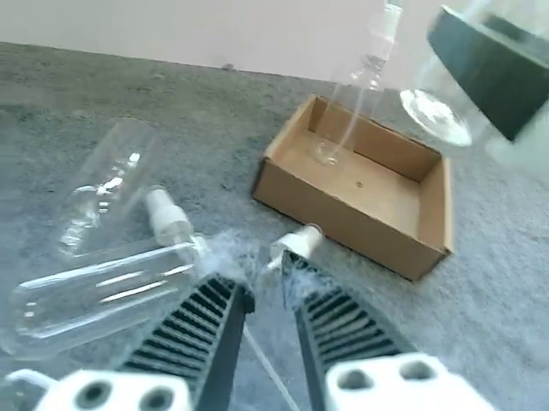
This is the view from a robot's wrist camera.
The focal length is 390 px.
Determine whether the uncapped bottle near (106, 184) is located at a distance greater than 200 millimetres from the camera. Yes
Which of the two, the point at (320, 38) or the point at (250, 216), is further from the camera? point at (320, 38)
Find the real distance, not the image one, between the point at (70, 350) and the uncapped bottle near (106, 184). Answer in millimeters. 126
